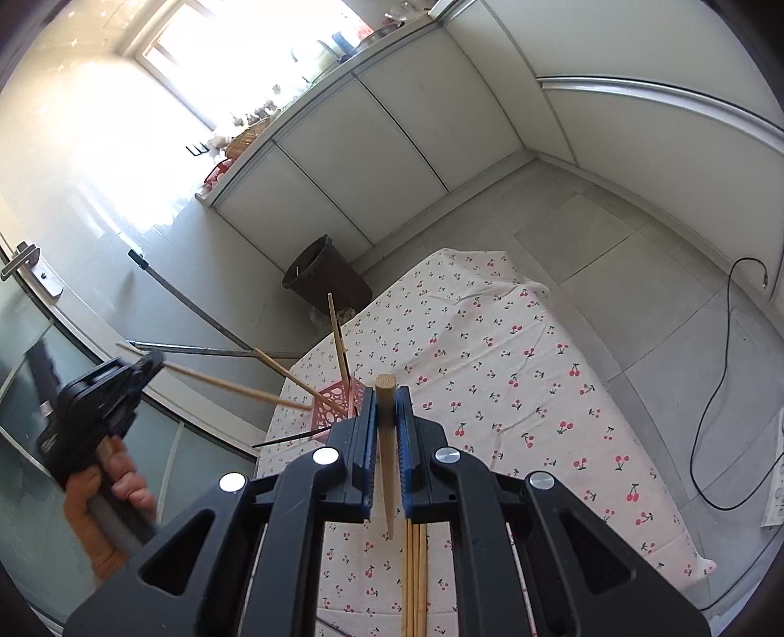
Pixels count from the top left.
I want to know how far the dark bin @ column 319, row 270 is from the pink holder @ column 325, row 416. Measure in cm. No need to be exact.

About 75 centimeters.

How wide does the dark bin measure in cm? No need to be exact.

About 22 centimeters.

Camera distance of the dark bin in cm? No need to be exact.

About 105 centimeters.

